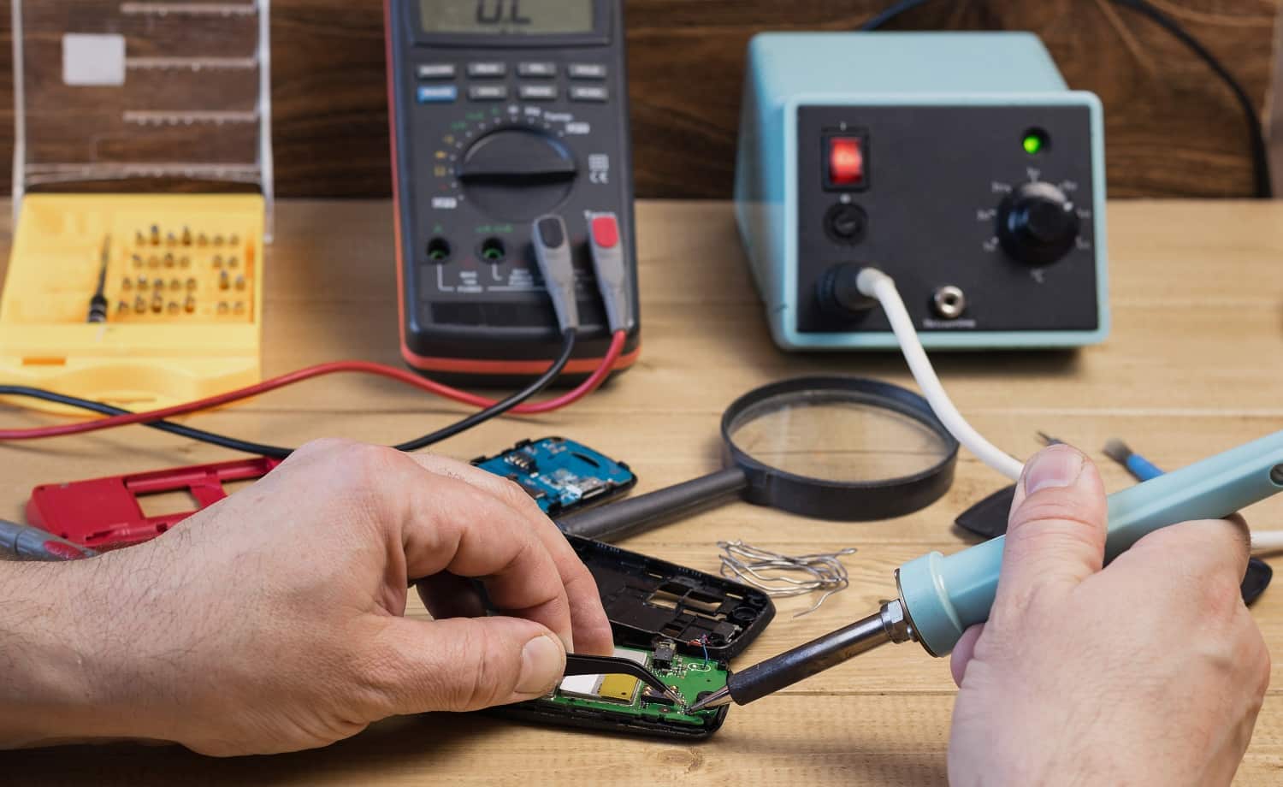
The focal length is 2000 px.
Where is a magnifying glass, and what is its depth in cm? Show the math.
Pixel: (807, 458)
Edges: (557, 523), (946, 430)
Size in pixels = sqrt((946 - 557)**2 + (523 - 430)**2) = 400 px
Physical size ~ 13.7 cm
Distance from the camera = focal length * physical size / size in pixels = 2000 * 13.7 / 400 = 68.5 cm
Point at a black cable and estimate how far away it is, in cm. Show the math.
Pixel: (499, 405)
Edges: (398, 450), (574, 351)
Size in pixels = sqrt((574 - 398)**2 + (450 - 351)**2) = 202 px
Physical size ~ 7.1 cm
Distance from the camera = focal length * physical size / size in pixels = 2000 * 7.1 / 202 = 70.3 cm
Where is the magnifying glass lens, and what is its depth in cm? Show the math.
Pixel: (838, 437)
Edges: (730, 427), (951, 450)
Size in pixels = sqrt((951 - 730)**2 + (450 - 427)**2) = 222 px
Physical size ~ 7.8 cm
Distance from the camera = focal length * physical size / size in pixels = 2000 * 7.8 / 222 = 70.3 cm
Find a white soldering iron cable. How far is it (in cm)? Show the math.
Pixel: (928, 374)
Edges: (861, 271), (1013, 479)
Size in pixels = sqrt((1013 - 861)**2 + (479 - 271)**2) = 258 px
Physical size ~ 9.0 cm
Distance from the camera = focal length * physical size / size in pixels = 2000 * 9.0 / 258 = 69.8 cm
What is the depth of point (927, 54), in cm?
80.8
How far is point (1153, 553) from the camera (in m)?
0.524
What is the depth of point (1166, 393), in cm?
74.3
